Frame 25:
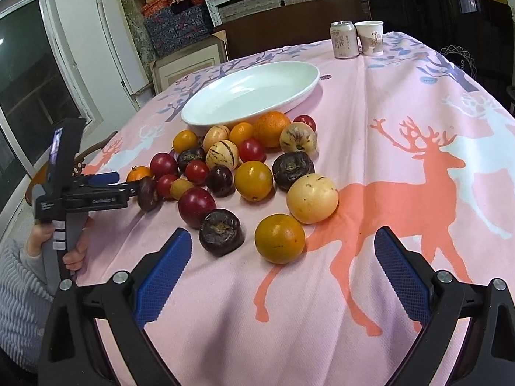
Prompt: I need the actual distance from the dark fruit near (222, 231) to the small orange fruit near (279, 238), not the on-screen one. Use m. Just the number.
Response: 0.06

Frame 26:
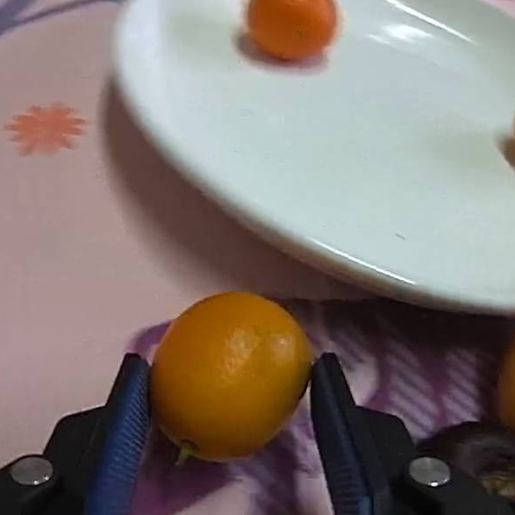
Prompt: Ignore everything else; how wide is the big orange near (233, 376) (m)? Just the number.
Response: 0.04

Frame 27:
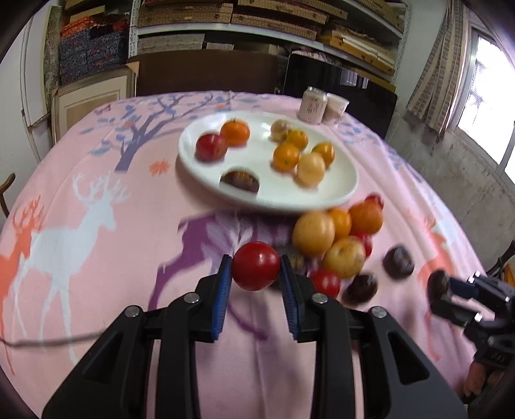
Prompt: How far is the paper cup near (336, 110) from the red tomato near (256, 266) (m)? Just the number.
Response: 0.50

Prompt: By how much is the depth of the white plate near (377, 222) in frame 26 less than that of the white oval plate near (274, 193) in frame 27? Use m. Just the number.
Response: 0.04

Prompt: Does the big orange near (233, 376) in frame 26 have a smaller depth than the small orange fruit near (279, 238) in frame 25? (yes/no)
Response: yes

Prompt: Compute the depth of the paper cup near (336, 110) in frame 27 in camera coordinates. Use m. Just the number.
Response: 0.45

